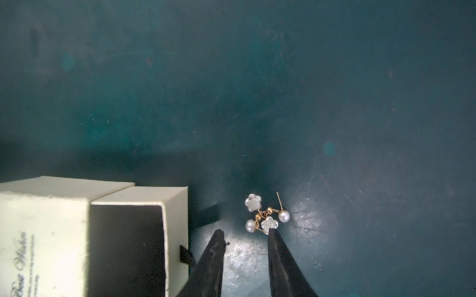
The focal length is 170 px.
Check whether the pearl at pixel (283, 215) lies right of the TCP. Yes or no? Yes
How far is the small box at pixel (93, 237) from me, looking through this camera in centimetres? ~9.2 centimetres
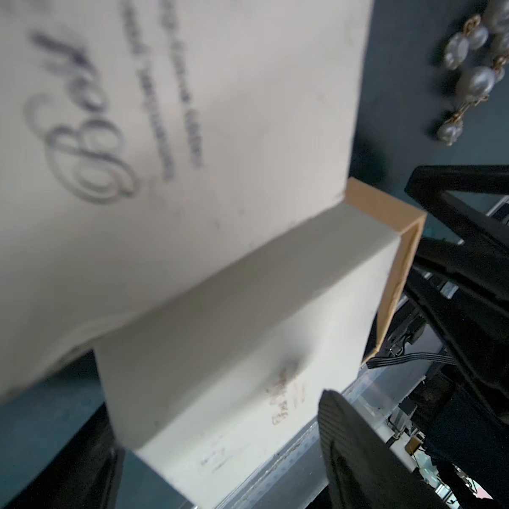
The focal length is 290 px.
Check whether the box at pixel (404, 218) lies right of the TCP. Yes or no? Yes
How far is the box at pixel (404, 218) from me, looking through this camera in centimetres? ~9.1 centimetres
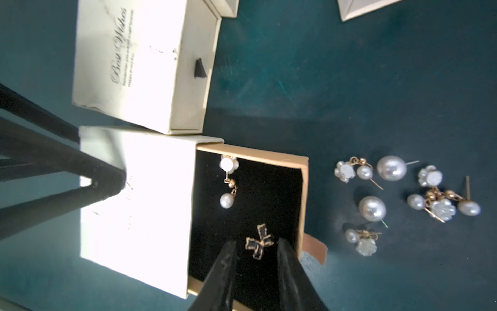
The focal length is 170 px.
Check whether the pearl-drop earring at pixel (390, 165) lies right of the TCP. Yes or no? Yes
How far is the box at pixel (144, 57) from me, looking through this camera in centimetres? ~10.2 centimetres
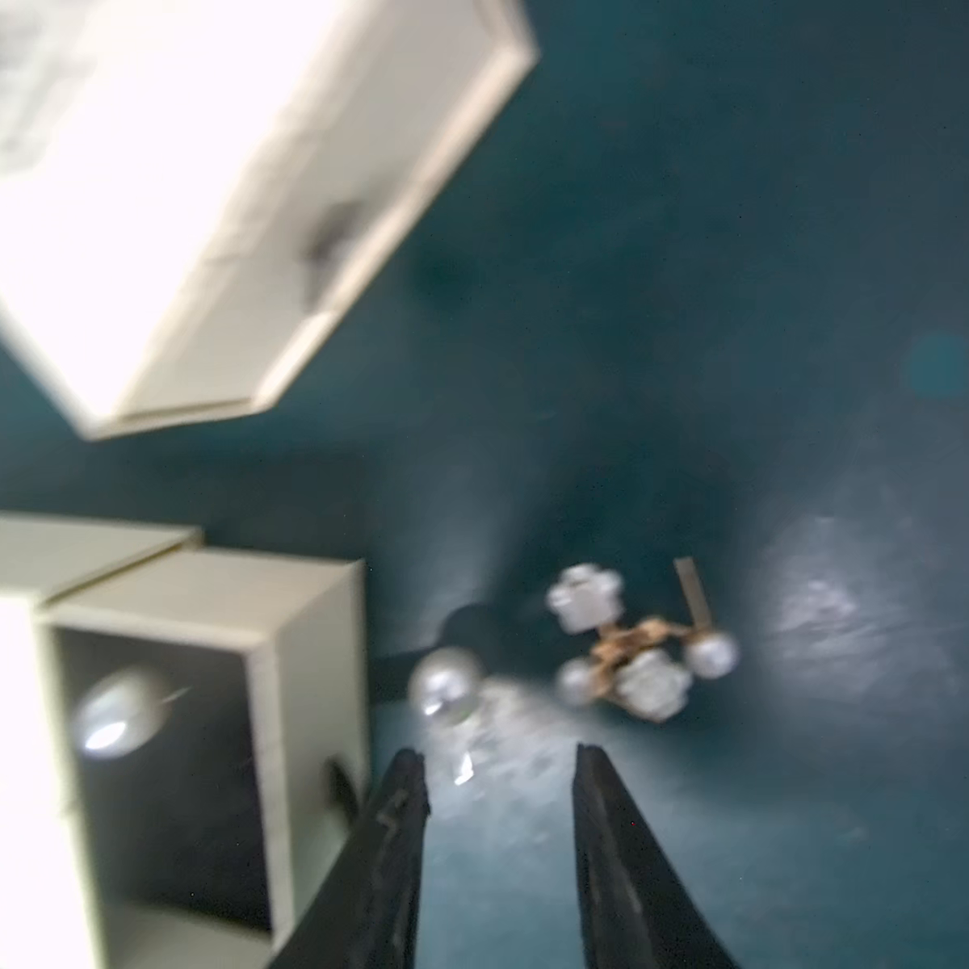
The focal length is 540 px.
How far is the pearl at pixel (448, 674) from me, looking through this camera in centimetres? ~11.2 centimetres
